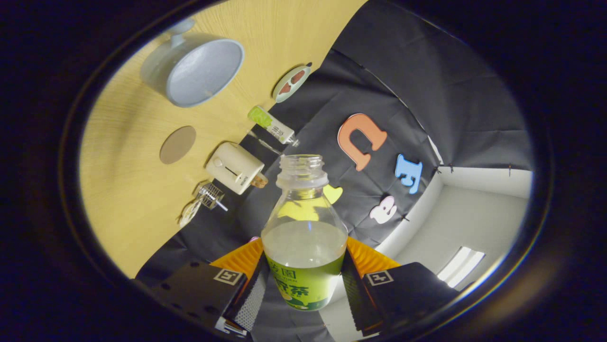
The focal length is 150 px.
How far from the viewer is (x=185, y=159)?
35.2cm

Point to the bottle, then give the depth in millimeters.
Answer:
(304,237), 94 millimeters

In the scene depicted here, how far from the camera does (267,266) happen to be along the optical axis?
0.104 m

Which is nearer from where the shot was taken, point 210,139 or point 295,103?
point 210,139

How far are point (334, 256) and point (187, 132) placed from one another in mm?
415

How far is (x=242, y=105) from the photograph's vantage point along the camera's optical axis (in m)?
0.429

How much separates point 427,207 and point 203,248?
2.050 meters

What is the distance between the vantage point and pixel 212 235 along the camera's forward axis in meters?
0.782

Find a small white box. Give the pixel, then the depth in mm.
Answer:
(234,166), 447 mm

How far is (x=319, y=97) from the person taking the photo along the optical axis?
696 millimetres

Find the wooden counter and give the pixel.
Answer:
(127, 199)

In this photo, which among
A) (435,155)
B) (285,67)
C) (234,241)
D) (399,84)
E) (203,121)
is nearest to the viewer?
(203,121)

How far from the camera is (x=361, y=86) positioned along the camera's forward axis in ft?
2.308

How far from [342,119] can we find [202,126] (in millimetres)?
667

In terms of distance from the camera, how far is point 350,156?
84.2 centimetres

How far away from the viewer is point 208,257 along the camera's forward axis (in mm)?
776

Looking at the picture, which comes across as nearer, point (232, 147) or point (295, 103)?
point (232, 147)

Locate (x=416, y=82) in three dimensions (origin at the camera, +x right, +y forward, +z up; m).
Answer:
(0.612, 0.526, 0.593)

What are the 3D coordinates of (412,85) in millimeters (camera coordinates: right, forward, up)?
(608, 569, 592)

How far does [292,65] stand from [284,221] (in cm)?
59.4
